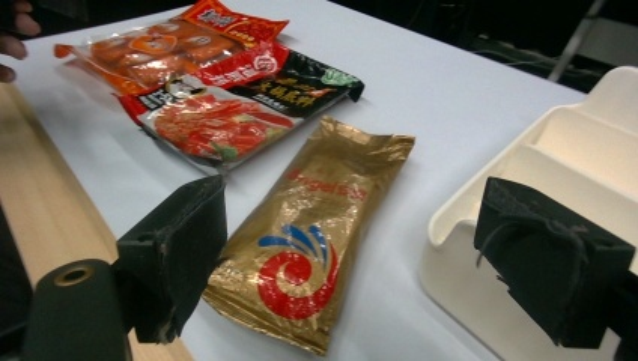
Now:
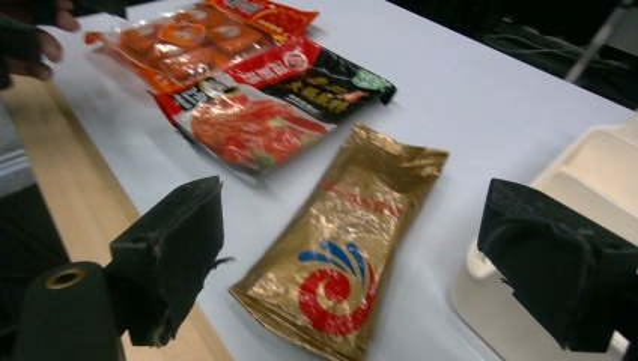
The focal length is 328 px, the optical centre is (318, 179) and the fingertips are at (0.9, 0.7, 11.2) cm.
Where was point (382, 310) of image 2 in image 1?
[347, 291]
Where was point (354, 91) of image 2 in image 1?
[322, 88]
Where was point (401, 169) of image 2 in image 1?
[367, 156]
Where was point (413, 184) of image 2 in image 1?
[378, 168]
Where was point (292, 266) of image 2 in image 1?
[252, 252]
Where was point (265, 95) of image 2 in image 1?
[233, 95]
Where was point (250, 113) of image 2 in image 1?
[216, 111]
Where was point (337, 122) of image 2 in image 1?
[304, 116]
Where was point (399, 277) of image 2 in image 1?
[364, 257]
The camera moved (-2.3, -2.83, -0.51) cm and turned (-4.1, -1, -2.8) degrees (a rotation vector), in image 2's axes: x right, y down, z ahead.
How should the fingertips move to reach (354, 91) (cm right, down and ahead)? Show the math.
In image 1: (322, 88)
Lens distortion: small
Without the rotation = (322, 88) rotated by (4.1, 1, 2.8) degrees = (333, 63)
Disparity in y = 63 - 91 = -28 px
Pixels from centre = 63 - 179 = -116 px
Depth = (focal length * move down - pixels from centre * move ahead) / disparity = (328 * (-2.83) - (-116) * (-0.51)) / (-28) = (-928.24 - 59.16) / (-28) = -987.4 / (-28) = 35.3 cm
Right of the camera: about 3.9 cm
Down from the camera: about -9.6 cm
Offset = (right, down, depth) - fingertips = (3.9, -9.6, 35.3) - (0.9, 0.7, 11.2) = (3.0, -10.3, 24.1) cm
Would closing now pinch that exact spot? no
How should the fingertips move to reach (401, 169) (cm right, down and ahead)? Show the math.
In image 1: (367, 156)
Lens distortion: small
Without the rotation = (367, 156) rotated by (4.1, 1, 2.8) degrees = (375, 135)
Disparity in y = 135 - 169 = -34 px
Pixels from centre = 135 - 179 = -44 px
Depth = (focal length * move down - pixels from centre * move ahead) / disparity = (328 * (-2.83) - (-44) * (-0.51)) / (-34) = (-928.24 - 22.44) / (-34) = -950.68 / (-34) = 28.0 cm
Right of the camera = (x - centre x) * depth / focal length = (401 - 318) * 28.0 / 328 = 7.1 cm
Down from the camera = (y - centre y) * depth / focal length = (169 - 179) * 28.0 / 328 = -0.9 cm
Offset = (right, down, depth) - fingertips = (7.1, -0.9, 28.0) - (0.9, 0.7, 11.2) = (6.2, -1.6, 16.8) cm
Would closing now pinch that exact spot? no
